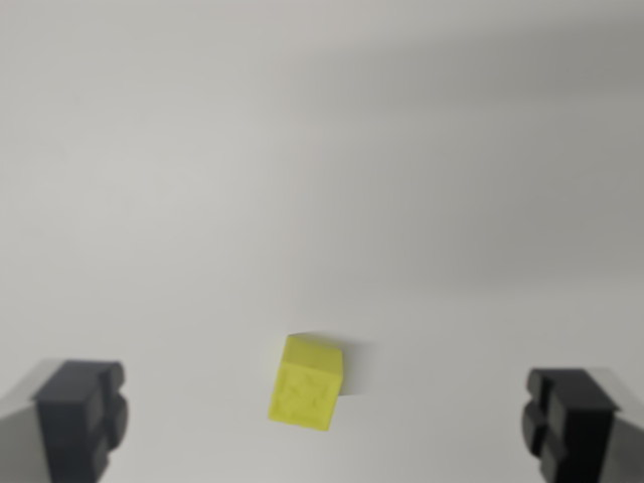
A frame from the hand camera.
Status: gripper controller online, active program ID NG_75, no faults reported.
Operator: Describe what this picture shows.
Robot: A small yellow block sits on a plain pale grey surface, with dark gripper fingers at the lower left and right edges and soft shadows across the background.
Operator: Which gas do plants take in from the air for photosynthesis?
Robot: Carbon dioxide
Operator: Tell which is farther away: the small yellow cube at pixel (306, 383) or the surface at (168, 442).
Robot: the surface at (168, 442)
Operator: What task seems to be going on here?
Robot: The gripper seems to be open and positioned to pick up a small block, though the photo alone doesn't confirm it.
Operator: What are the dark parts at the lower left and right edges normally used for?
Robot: They look like gripper fingers, which are used to grasp and hold objects.
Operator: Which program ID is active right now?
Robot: The active program ID is NG_75.
